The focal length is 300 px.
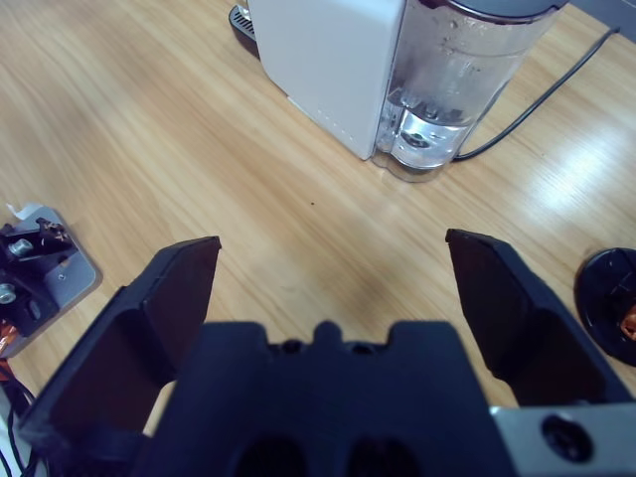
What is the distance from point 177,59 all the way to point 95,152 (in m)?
0.157

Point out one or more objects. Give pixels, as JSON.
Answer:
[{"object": "clear water tank", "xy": [453, 75]}]

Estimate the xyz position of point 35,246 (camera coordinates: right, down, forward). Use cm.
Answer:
(-25.9, -0.5, 25.7)

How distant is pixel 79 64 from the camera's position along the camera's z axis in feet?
1.212

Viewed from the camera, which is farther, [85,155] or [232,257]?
[85,155]

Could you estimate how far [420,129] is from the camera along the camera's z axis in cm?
24.6

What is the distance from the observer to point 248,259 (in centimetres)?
28.3

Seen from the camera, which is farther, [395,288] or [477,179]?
[477,179]

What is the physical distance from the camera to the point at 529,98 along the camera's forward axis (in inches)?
13.65

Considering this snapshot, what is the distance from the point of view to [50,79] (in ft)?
1.186

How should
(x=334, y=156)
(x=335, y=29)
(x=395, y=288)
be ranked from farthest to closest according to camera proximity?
(x=334, y=156)
(x=395, y=288)
(x=335, y=29)

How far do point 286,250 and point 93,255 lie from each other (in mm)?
187

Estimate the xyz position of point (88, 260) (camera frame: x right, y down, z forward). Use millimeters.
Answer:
(-225, 8, 278)

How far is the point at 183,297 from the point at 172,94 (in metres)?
0.357

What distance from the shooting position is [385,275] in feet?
0.910

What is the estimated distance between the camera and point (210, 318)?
0.263m

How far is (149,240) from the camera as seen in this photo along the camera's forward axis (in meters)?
0.289

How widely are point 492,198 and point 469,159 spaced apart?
5.0 cm
